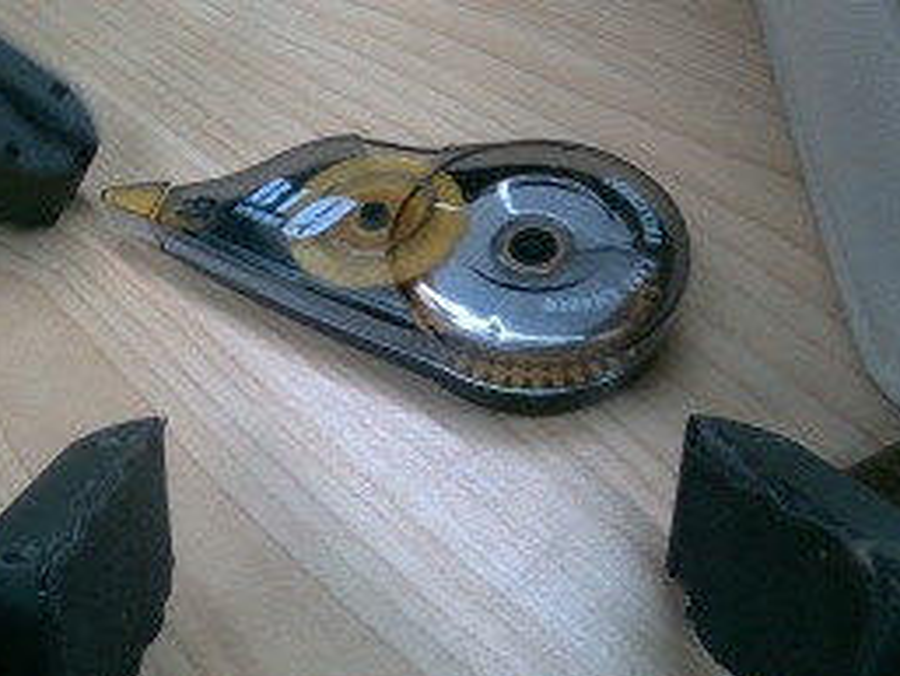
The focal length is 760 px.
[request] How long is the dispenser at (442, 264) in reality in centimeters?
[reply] 8.3 centimeters
